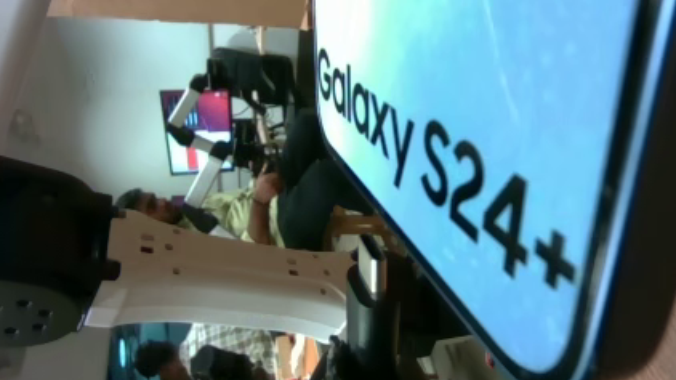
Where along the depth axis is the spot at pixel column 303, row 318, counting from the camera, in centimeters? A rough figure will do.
The camera is 39 cm from the spot at pixel column 303, row 318.

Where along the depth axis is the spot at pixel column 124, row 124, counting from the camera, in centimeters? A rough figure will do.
Roughly 368 cm.

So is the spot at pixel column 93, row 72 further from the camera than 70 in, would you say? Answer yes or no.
Yes

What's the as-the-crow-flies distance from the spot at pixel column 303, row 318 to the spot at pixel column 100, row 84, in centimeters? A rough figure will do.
About 364 cm, straight-line.

